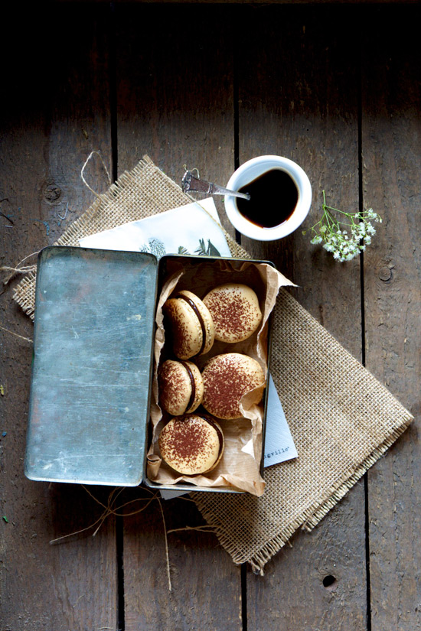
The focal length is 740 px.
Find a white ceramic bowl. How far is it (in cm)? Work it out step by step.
Position in the image: (252, 175)
Opposite edges: (245, 235), (290, 160)
Apparent size = √((290 - 245)² + (235 - 160)²) = 87 px
True size ≈ 6.7 cm
Distance from the camera = focal length · true size / apparent size = 740 · 6.7 / 87 = 57.0 cm
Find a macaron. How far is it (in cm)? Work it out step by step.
Position in the image: (230, 383)
Opposite edges: (210, 412), (249, 357)
Apparent size = √((249 - 210)² + (412 - 357)²) = 67 px
True size ≈ 5.2 cm
Distance from the camera = focal length · true size / apparent size = 740 · 5.2 / 67 = 57.4 cm
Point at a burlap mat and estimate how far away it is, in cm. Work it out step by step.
Position in the image: (301, 382)
Opposite edges: (124, 174), (341, 496)
Apparent size = √((341 - 124)² + (496 - 174)²) = 388 px
True size ≈ 31.5 cm
Distance from the camera = focal length · true size / apparent size = 740 · 31.5 / 388 = 60.1 cm
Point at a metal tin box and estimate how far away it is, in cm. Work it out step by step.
Position in the image: (98, 363)
Opposite edges: (84, 483), (112, 251)
Apparent size = √((112 - 84)² + (483 - 251)²) = 234 px
True size ≈ 17.2 cm
Distance from the camera = focal length · true size / apparent size = 740 · 17.2 / 234 = 54.4 cm
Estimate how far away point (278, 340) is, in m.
0.602
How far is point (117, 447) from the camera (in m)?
0.543
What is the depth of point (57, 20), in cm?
60.3
